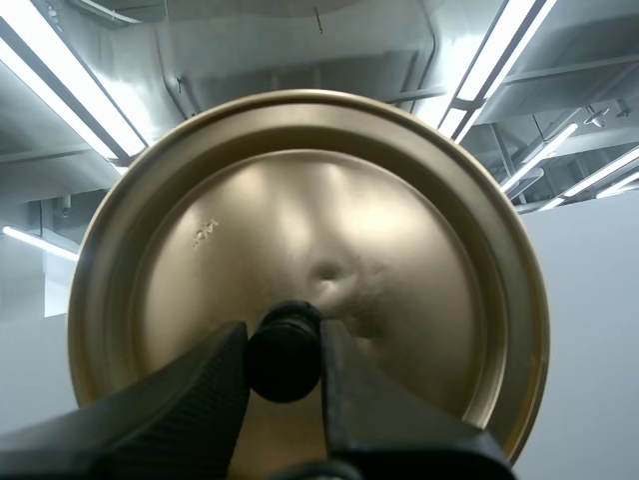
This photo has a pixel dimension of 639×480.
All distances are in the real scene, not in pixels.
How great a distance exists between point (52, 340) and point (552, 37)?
267.5 centimetres

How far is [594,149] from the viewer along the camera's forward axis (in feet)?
13.943

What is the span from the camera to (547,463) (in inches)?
16.87

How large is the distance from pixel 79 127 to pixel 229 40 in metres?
0.836

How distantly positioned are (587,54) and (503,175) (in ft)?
6.763

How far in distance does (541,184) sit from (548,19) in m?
3.253

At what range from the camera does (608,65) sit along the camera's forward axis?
2.502m

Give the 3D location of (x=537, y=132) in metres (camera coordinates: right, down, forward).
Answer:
(2.153, -1.088, 3.932)

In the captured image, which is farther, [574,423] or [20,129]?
[20,129]

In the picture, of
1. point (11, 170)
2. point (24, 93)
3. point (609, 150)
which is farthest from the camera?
point (609, 150)

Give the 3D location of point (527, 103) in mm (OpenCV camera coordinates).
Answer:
(1440, -972, 2760)

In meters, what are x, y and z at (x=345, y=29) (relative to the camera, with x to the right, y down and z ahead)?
(0.096, -1.048, 1.931)

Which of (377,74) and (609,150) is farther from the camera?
(609,150)

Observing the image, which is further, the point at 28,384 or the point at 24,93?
the point at 24,93

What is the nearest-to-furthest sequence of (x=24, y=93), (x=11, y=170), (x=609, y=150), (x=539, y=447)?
(x=539, y=447) → (x=24, y=93) → (x=11, y=170) → (x=609, y=150)

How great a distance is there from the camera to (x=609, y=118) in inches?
133.24

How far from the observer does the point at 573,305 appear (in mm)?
482

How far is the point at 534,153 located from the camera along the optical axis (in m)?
3.870

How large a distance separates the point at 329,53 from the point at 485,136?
101.18 inches

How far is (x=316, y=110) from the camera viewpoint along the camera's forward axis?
160 millimetres

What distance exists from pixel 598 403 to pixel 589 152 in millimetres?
4947

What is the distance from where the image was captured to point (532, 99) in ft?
8.952

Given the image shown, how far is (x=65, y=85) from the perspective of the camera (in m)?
1.592
